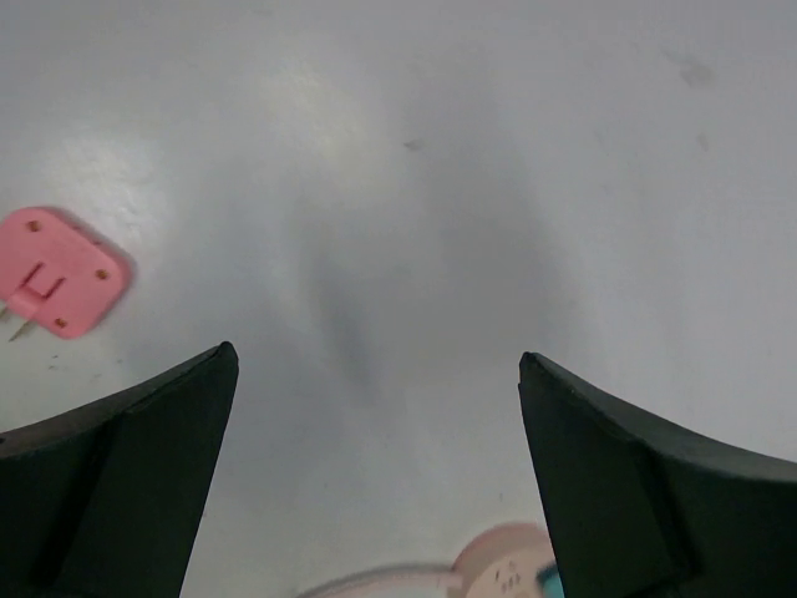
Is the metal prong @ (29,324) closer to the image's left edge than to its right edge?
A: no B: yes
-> B: yes
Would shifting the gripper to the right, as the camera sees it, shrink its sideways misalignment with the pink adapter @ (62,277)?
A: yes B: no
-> B: no
